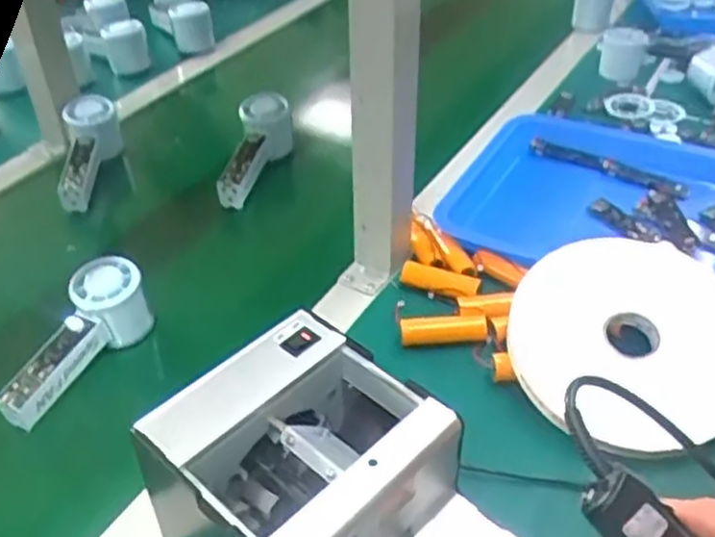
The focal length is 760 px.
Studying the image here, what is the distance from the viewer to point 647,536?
0.419 m

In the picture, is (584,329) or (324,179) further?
(324,179)

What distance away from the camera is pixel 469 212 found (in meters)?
0.917

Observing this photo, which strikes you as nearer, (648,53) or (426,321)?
(426,321)

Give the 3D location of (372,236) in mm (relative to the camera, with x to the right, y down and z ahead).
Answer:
(14, -29, 691)

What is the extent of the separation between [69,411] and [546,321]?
416mm

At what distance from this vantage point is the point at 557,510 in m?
0.521

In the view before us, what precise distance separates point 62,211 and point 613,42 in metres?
0.725

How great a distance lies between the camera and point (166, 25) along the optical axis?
3.701 feet

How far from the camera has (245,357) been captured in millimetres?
425

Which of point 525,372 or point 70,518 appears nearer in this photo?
point 525,372

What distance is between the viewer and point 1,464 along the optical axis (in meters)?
0.659

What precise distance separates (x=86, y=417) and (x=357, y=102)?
364 millimetres

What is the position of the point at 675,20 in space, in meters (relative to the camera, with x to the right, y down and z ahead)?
(0.445, -0.347, 1.065)

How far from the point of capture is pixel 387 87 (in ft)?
1.896

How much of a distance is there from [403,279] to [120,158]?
0.391 meters

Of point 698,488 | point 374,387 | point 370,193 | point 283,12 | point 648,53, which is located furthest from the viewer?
point 283,12

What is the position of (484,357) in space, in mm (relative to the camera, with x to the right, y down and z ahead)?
(105, 73, 626)

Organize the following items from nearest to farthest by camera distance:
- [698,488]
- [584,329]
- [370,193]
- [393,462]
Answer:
[393,462]
[698,488]
[584,329]
[370,193]

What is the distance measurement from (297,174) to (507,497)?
94.3cm

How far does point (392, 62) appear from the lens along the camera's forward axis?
0.563m

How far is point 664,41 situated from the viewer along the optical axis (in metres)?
1.040

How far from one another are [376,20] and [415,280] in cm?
23.5
